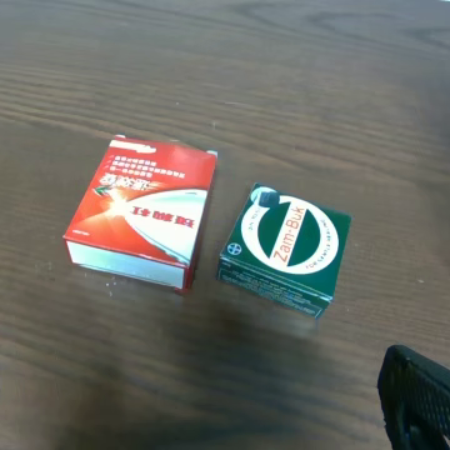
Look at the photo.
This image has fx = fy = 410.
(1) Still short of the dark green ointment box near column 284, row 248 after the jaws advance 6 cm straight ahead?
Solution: Yes
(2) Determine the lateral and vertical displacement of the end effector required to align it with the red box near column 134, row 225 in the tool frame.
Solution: Left: 2.4 cm; down: 2.7 cm
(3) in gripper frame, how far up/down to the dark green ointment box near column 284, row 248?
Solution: Down: 3.8 cm
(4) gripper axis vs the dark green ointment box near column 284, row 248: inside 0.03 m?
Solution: No
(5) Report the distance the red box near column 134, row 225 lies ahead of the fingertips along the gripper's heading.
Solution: 13.3 cm
